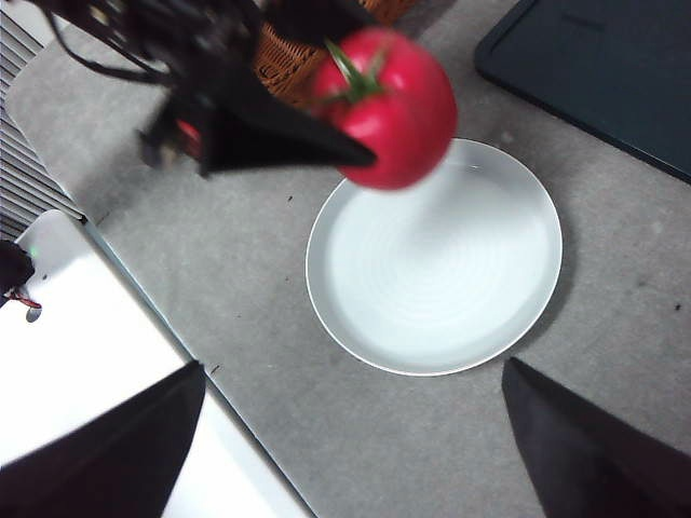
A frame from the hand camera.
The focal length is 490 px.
| the white plate at <430, 274> separation from fingertips | 24.3 cm |
| approach-axis distance from the jaw tips to the black tray at <606, 65> | 29.9 cm |
| lateral gap from the jaws to the tomato at <396, 108> | 1.9 cm to the right |
| the black tray at <606, 65> left/right of gripper | right |
| hand-cam up/down offset from the tool axis to the black tray at <606, 65> | 7.4 cm up |
| gripper-frame up/down to the tomato at <396, 108> | 5.5 cm up |
